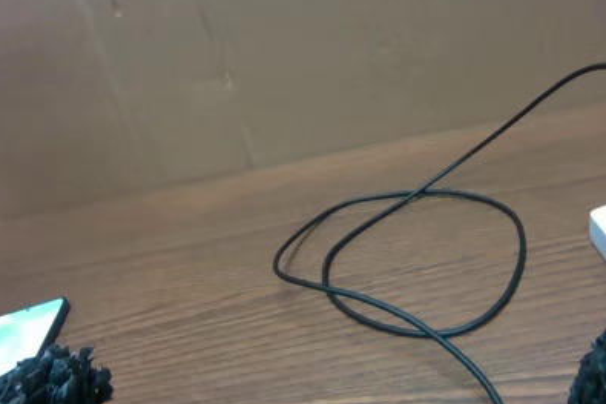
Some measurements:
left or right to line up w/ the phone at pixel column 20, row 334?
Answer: Left
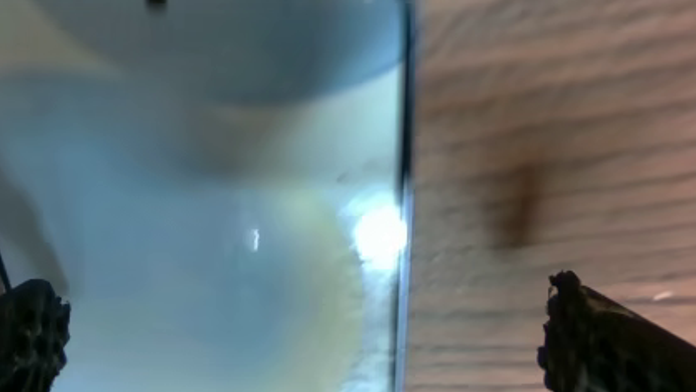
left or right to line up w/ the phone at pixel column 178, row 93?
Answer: Left
